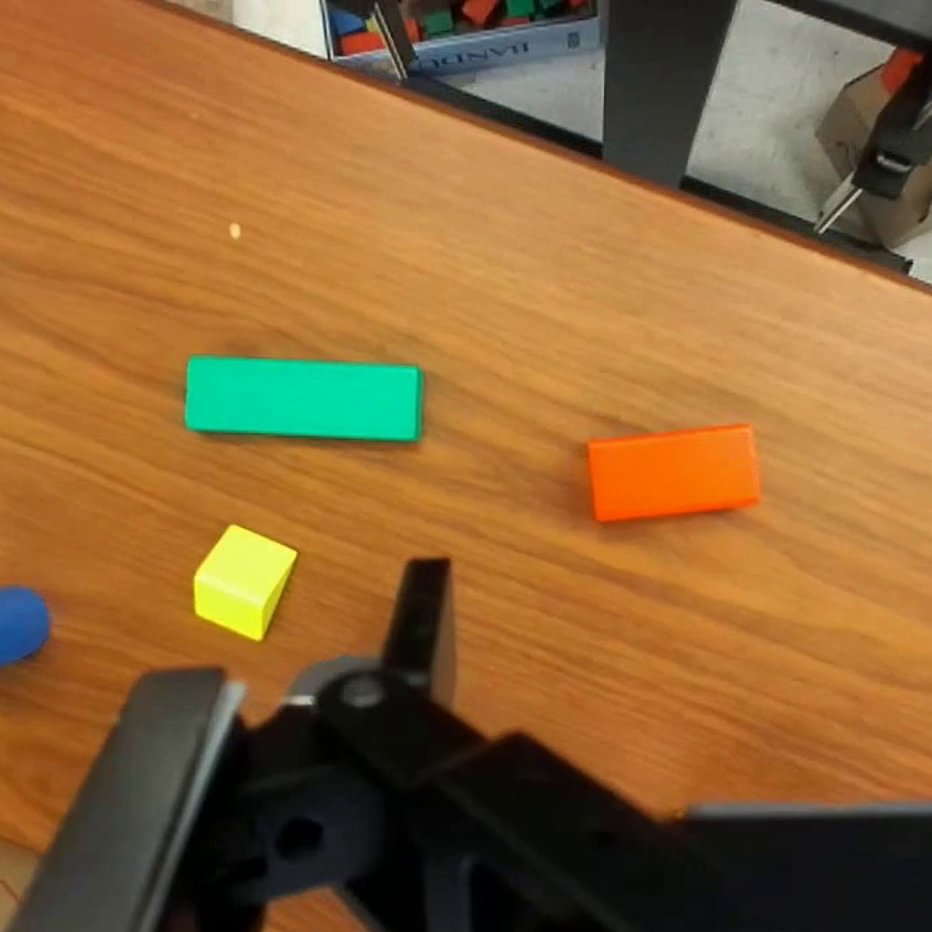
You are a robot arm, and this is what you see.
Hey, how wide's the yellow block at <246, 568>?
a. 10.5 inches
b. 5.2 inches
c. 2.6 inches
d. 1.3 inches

d. 1.3 inches

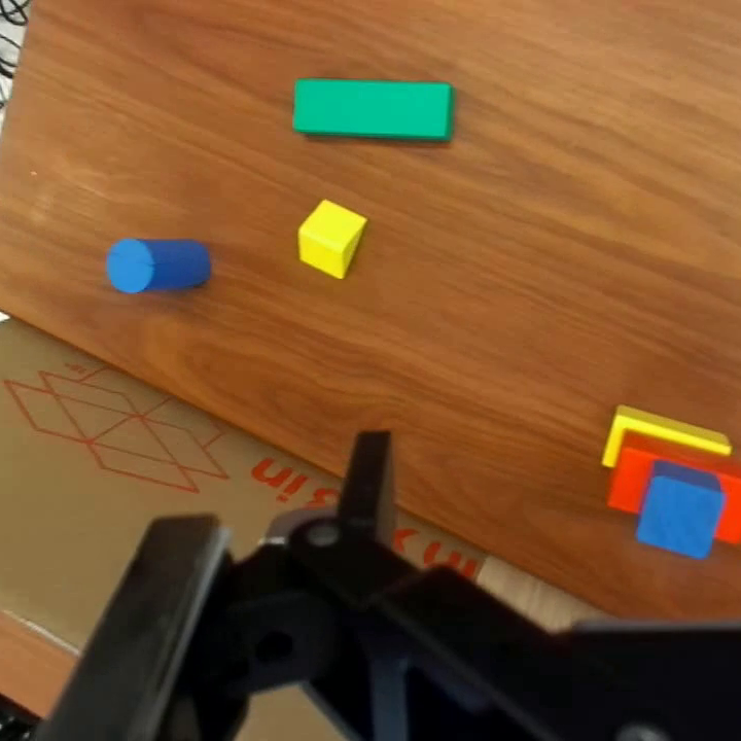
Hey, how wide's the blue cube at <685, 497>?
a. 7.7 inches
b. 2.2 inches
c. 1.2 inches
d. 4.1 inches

c. 1.2 inches

